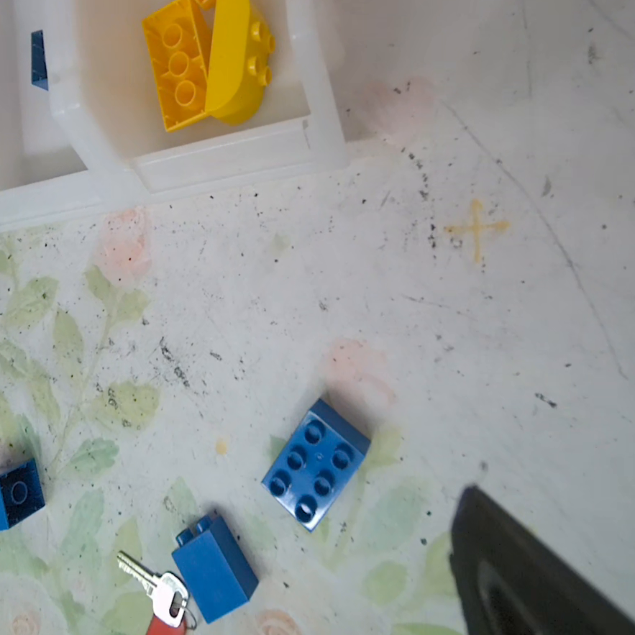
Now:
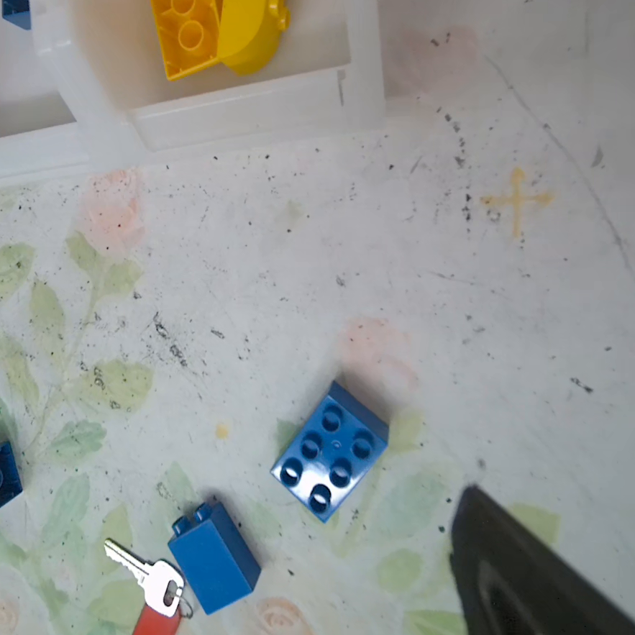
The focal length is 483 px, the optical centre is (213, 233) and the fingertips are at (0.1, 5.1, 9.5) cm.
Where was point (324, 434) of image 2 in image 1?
[307, 447]
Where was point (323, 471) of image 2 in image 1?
[308, 482]
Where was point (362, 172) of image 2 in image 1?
[338, 207]
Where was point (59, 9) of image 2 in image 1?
[70, 78]
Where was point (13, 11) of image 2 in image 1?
[40, 77]
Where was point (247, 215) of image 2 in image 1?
[240, 247]
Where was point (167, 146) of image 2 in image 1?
[165, 188]
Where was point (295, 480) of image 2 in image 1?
[283, 491]
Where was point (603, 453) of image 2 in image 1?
[570, 466]
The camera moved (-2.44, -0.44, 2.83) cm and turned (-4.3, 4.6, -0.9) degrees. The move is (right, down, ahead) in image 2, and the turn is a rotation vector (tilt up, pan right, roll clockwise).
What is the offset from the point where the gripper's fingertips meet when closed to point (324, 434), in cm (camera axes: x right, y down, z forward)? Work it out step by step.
Match in image 1: (307, 447)
Lens distortion: small
With the camera's turn undone = (307, 447) rotated by (4.3, -4.6, 0.9) degrees = (262, 404)
Disparity in x = 262 - 324 = -62 px
Pixels from centre = 262 - 213 = 49 px
Depth = (focal length × move right - pixels from centre × move ahead) / disparity = (483 × (-2.44) - 49 × 2.83) / (-62) = (-1178.52 - 138.67) / (-62) = -1317.19 / (-62) = 21.2 cm
Right of the camera ≈ 4.9 cm
Down from the camera ≈ 8.3 cm
Offset = (right, down, depth) - fingertips = (4.9, 8.3, 21.2) - (0.1, 5.1, 9.5) = (4.8, 3.2, 11.7) cm
Between the fingers? no
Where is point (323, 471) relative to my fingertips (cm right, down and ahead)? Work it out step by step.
Match in image 1: (308, 482)
Lens distortion: small
With the camera's turn undone = (308, 482) rotated by (4.3, -4.6, 0.9) degrees = (262, 436)
Disparity in x = 262 - 323 = -61 px
Pixels from centre = 262 - 213 = 49 px
Depth = (focal length × move right - pixels from centre × move ahead) / disparity = (483 × (-2.44) - 49 × 2.83) / (-61) = (-1178.52 - 138.67) / (-61) = -1317.19 / (-61) = 21.6 cm
Right of the camera ≈ 4.9 cm
Down from the camera ≈ 9.9 cm
Offset = (right, down, depth) - fingertips = (4.9, 9.9, 21.6) - (0.1, 5.1, 9.5) = (4.8, 4.8, 12.1) cm
Between the fingers? no
